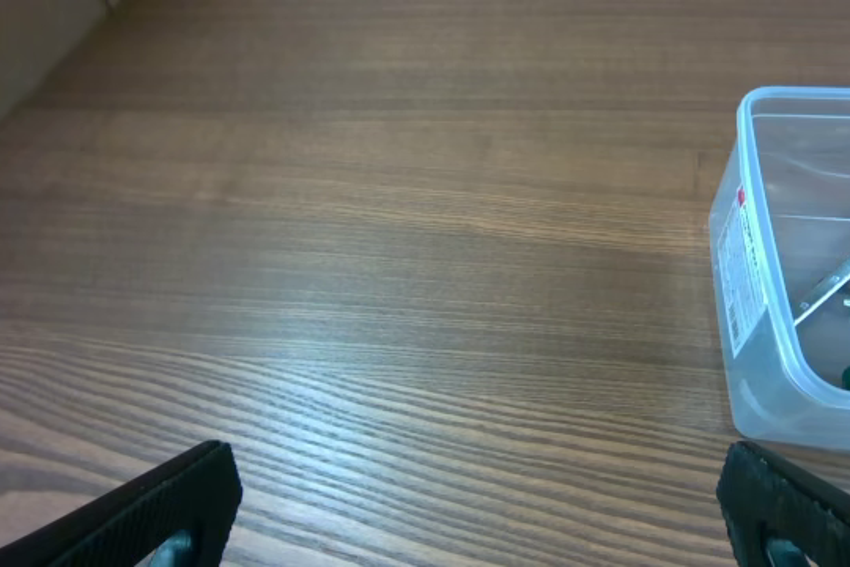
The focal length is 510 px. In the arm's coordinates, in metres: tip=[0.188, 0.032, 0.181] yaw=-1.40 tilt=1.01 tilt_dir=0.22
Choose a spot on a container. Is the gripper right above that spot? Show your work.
Container: at (849, 155)
Where the gripper would land: (509, 551)
Offset right in the picture ≈ 0.210 m
Offset up in the picture ≈ 0.209 m
Picture right, in the arm's axes = (cos(yaw), sin(yaw)) = (cos(-1.40), sin(-1.40)) = (0.170, -0.985)
Picture up, in the arm's axes = (-sin(yaw), cos(yaw)) = (0.985, 0.170)
Move = offset right · picture right + offset up · picture up = 0.210 · (0.170, -0.985) + 0.209 · (0.985, 0.170) = (0.242, -0.171) m
New position = tip + move = (0.188, 0.032) + (0.242, -0.171) = (0.430, -0.139) m
Distance to move = √(0.242² + (-0.171)²) = 0.296 m
Lined up (within 0.02 m)? 0.296 ≥ 0.02, so no
